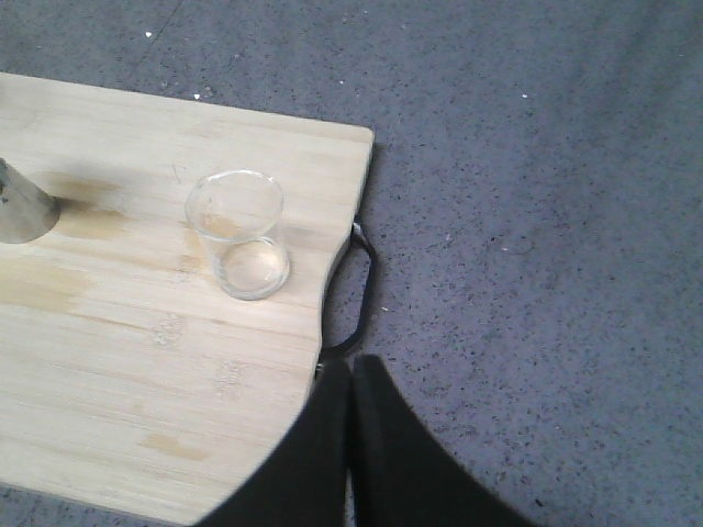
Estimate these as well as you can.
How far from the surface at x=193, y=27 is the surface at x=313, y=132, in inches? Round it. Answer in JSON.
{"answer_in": 8}

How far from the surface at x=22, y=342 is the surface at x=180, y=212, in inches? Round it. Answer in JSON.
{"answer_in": 5}

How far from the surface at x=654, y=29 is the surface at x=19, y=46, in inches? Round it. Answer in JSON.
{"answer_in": 23}

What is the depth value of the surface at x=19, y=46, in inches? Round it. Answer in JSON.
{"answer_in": 19}

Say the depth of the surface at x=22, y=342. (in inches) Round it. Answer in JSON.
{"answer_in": 12}

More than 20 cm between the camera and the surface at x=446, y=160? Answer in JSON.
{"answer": true}

